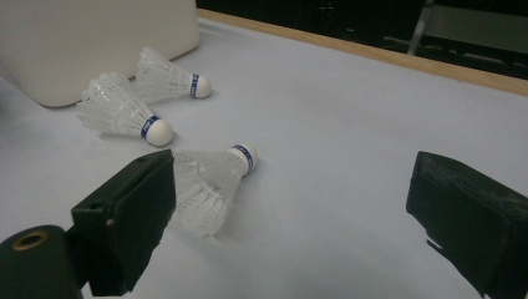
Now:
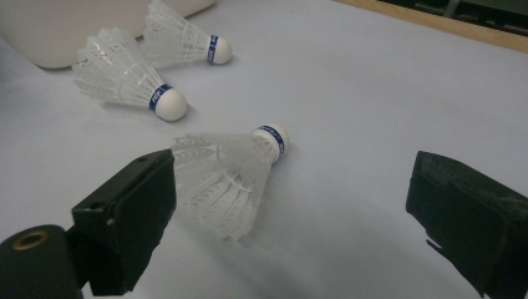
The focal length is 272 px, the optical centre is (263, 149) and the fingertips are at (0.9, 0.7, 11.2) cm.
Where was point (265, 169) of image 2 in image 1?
[236, 179]
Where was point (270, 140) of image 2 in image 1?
[240, 156]
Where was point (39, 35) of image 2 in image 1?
[46, 80]
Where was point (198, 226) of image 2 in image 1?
[183, 228]
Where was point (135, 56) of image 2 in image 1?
[129, 94]
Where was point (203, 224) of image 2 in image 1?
[187, 226]
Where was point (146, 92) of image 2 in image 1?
[138, 123]
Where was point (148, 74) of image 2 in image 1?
[140, 108]
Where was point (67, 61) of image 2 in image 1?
[69, 100]
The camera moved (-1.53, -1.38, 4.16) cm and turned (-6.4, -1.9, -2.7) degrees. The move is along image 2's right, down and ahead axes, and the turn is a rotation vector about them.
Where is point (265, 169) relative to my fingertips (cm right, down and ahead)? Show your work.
In image 1: (236, 179)
Lens distortion: small
Without the rotation = (236, 179) rotated by (6.4, 1.9, 2.7) degrees = (245, 147)
Parallax in y = 147 - 169 = -22 px
Pixels from centre = 147 - 149 = -2 px
Depth = (focal length · move down - pixels from centre · move ahead) / parallax = (272 · (-1.38) - (-2) · 4.16) / (-22) = (-375.36 - (-8.32)) / (-22) = -367.04 / (-22) = 16.7 cm
Right of the camera = (x - centre x) · depth / focal length = (265 - 263) · 16.7 / 272 = 0.1 cm
Down from the camera = (y - centre y) · depth / focal length = (169 - 149) · 16.7 / 272 = 1.2 cm
From the fingertips = (right, down, depth) - fingertips = (0.1, 1.2, 16.7) - (0.9, 0.7, 11.2) = (-0.8, 0.5, 5.5) cm
Between the fingers? no
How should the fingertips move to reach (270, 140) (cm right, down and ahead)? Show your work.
In image 1: (240, 156)
Lens distortion: small
Without the rotation = (240, 156) rotated by (6.4, 1.9, 2.7) degrees = (249, 125)
Parallax in x = 249 - 270 = -21 px
Pixels from centre = 249 - 263 = -14 px
Depth = (focal length · move right - pixels from centre · move ahead) / parallax = (272 · (-1.53) - (-14) · 4.16) / (-21) = (-416.16 - (-58.24)) / (-21) = -357.92 / (-21) = 17.0 cm
Right of the camera = (x - centre x) · depth / focal length = (270 - 263) · 17.0 / 272 = 0.4 cm
Down from the camera = (y - centre y) · depth / focal length = (140 - 149) · 17.0 / 272 = -0.6 cm
From the fingertips = (right, down, depth) - fingertips = (0.4, -0.6, 17.0) - (0.9, 0.7, 11.2) = (-0.5, -1.3, 5.8) cm
Between the fingers? no
